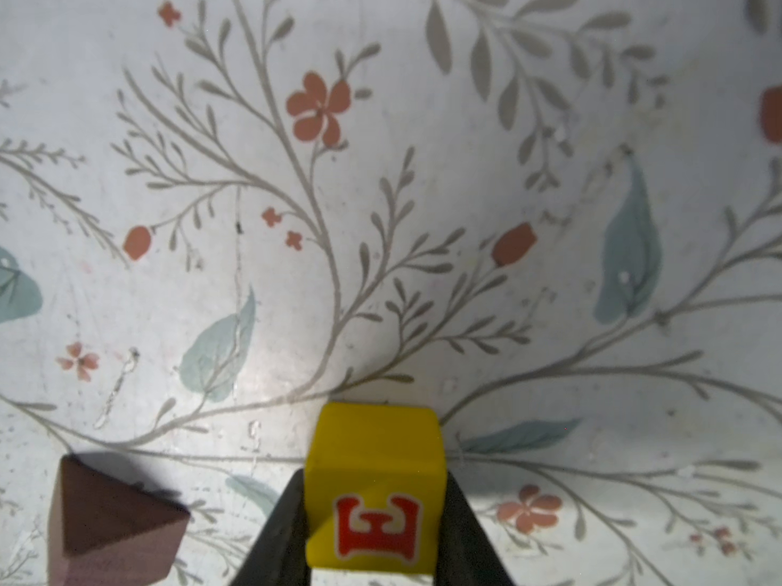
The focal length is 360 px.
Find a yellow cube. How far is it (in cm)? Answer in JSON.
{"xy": [376, 458], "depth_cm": 7.6}
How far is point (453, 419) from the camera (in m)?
0.090
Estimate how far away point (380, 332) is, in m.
0.085
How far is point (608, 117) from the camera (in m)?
0.068
